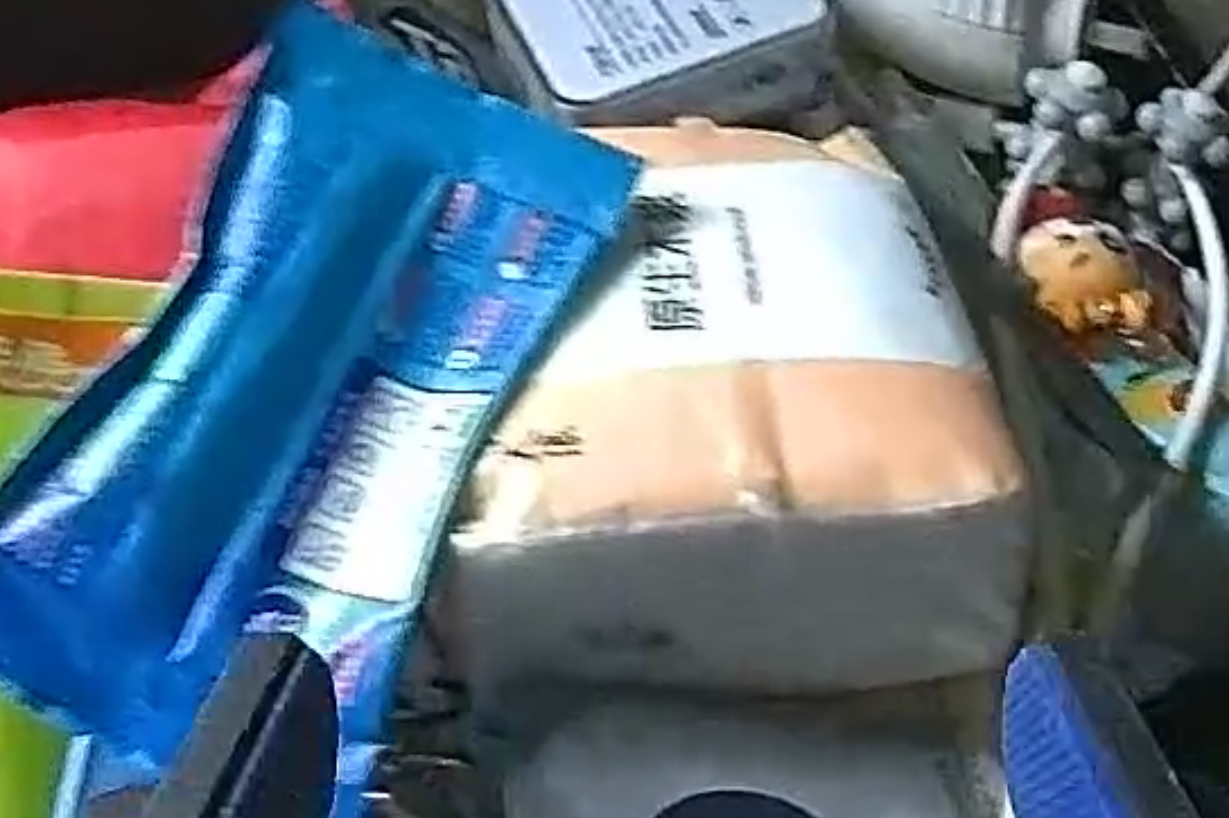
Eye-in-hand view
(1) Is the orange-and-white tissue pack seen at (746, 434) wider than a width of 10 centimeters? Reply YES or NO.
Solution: NO.
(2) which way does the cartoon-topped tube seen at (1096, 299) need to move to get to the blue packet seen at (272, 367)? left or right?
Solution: Left.
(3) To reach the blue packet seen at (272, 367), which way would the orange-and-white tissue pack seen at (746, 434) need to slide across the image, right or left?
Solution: Left.
